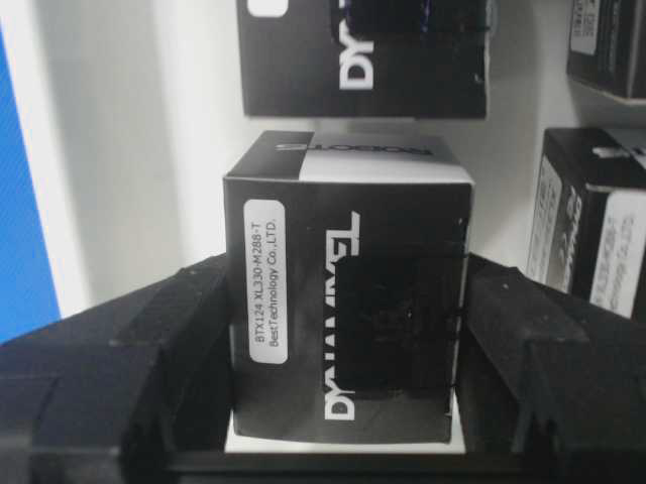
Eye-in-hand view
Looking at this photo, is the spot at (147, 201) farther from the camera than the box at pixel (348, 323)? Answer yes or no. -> yes
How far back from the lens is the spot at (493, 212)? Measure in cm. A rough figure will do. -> 19
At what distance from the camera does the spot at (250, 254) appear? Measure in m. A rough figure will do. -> 0.12
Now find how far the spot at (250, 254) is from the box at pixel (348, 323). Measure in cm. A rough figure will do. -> 2
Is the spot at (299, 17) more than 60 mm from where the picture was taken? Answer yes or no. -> yes
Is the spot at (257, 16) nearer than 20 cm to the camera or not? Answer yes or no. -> yes
